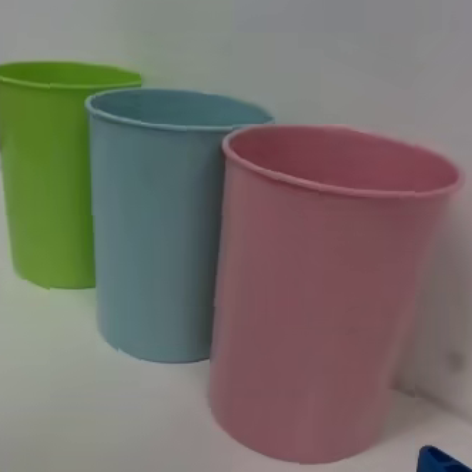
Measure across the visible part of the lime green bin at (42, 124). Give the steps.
True size ≈ 26.8 cm
Opposite edges: (65, 62), (65, 287)
Size in pixels = 287 - 62 = 225 px
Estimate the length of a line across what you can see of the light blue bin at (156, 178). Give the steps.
True size ≈ 26.0 cm
Opposite edges: (116, 347), (183, 92)
Size in pixels = √((183 - 116)² + (347 - 92)²) = 264 px
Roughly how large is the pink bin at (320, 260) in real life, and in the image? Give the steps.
True size ≈ 26.5 cm
Opposite edges: (324, 461), (344, 129)
Size in pixels = √((344 - 324)² + (461 - 129)²) = 333 px
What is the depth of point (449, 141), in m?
0.434
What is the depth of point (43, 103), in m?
0.532
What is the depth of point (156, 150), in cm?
42.9
